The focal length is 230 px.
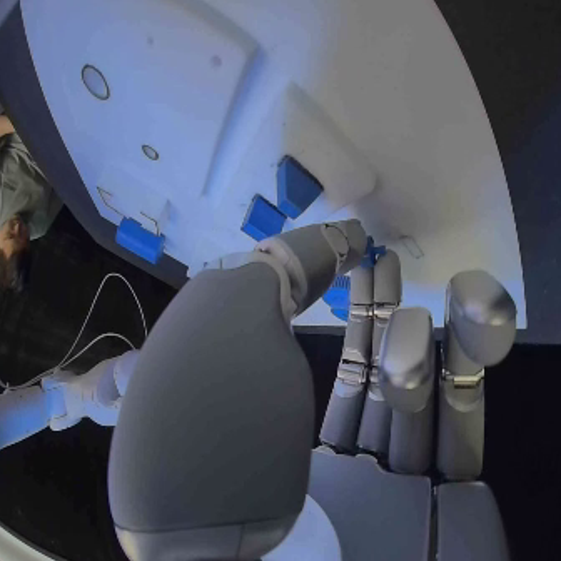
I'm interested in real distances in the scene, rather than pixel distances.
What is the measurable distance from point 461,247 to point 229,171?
0.141 m

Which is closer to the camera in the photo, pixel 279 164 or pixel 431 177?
pixel 431 177

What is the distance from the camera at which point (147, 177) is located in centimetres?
16.3

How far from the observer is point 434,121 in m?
0.065

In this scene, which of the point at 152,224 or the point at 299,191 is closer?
the point at 299,191

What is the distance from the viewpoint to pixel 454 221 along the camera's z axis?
93 millimetres

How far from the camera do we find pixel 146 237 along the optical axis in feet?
0.826

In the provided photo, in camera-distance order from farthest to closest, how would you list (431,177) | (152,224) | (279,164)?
(152,224) → (279,164) → (431,177)

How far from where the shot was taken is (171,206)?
0.648 ft

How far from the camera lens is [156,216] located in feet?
0.608

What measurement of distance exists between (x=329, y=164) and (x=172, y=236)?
224 millimetres

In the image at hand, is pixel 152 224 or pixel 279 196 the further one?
pixel 152 224

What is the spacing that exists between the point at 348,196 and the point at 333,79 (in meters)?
0.046

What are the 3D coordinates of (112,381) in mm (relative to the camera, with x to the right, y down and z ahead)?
(-279, 119, 302)

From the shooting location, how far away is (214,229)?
205mm

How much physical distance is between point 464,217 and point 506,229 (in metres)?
0.024

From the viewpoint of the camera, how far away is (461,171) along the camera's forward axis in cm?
7.3

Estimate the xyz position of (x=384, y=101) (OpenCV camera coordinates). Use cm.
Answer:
(3.6, -5.5, 7.0)

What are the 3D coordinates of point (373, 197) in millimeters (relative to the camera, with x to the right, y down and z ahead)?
(47, -35, 109)

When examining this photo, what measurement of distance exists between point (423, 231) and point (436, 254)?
19mm

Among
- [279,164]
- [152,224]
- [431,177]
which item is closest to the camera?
[431,177]

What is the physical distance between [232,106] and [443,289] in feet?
0.519

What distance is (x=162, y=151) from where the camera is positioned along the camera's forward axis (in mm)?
124
